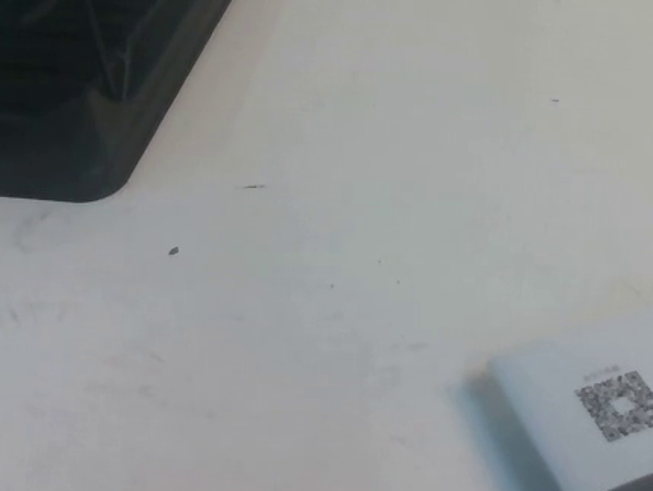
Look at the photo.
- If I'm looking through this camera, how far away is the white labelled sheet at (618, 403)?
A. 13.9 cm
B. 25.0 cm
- B
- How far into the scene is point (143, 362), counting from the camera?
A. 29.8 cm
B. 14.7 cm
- A
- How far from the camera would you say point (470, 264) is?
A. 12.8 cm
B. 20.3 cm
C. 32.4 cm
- C
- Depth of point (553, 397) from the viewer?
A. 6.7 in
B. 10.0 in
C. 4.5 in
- B
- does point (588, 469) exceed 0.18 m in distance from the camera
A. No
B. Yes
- B
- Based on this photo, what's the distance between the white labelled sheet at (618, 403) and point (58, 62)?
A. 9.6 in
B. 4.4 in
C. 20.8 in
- A
